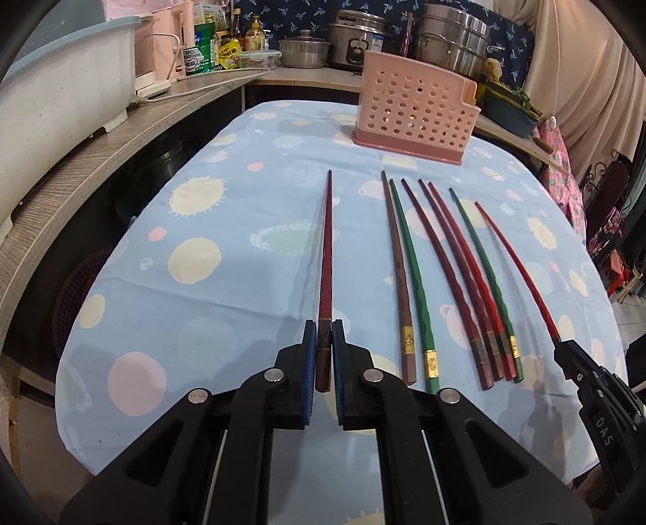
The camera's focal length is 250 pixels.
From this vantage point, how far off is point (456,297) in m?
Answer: around 0.179 m
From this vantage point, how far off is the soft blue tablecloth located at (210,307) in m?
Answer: around 0.157 m
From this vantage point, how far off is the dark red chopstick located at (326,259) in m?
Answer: around 0.182 m
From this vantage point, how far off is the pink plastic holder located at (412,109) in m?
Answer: around 0.282 m
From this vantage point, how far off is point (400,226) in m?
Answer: around 0.225 m
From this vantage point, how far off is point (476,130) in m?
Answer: around 0.543 m
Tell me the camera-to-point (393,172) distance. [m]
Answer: around 0.286 m
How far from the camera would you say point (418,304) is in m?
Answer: around 0.172 m
